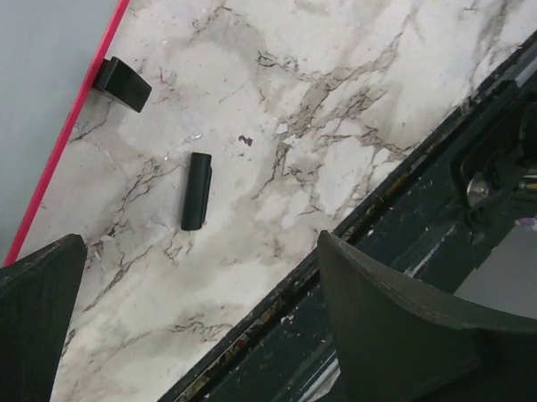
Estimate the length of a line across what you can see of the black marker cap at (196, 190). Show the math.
Actual span ≈ 4.1 cm
Edges: (191, 230), (202, 153)
Apparent span = √((202 − 191)² + (230 − 153)²) = 78 px
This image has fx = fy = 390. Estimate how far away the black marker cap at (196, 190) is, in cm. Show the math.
Distance from the camera = focal length × actual span ÷ apparent span = 390 × 4.1 ÷ 78 = 20.5 cm
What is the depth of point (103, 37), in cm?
15.0
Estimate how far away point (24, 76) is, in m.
0.134
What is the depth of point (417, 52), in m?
0.275
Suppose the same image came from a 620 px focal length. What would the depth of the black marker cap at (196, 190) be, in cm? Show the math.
Distance from the camera = focal length × actual span ÷ apparent span = 620 × 4.1 ÷ 78 = 32.6 cm
